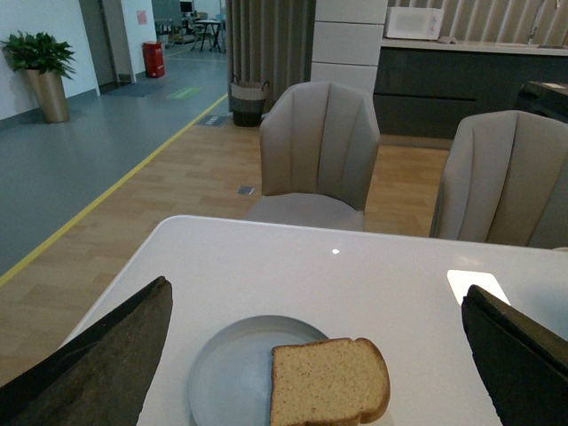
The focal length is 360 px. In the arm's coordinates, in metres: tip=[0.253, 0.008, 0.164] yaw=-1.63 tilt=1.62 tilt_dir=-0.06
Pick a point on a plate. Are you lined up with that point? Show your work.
Plate: at (232, 374)
Spot straight below the gripper: below the picture
Error right in the picture ≈ -0.062 m
Error up in the picture ≈ 0.233 m
Picture right, in the arm's axes = (cos(yaw), sin(yaw)) = (cos(-1.63), sin(-1.63)) = (-0.059, -0.998)
Picture up, in the arm's axes = (-sin(yaw), cos(yaw)) = (0.998, -0.059)
Move = error right * picture right + error up * picture up = -0.062 * (-0.059, -0.998) + 0.233 * (0.998, -0.059) = (0.236, 0.048) m
New position = tip + move = (0.253, 0.008) + (0.236, 0.048) = (0.489, 0.056) m
Length of the move = sqrt(0.236^2 + 0.048^2) = 0.241 m
Lined up (within 0.02 m)? 0.241 >= 0.02, so no
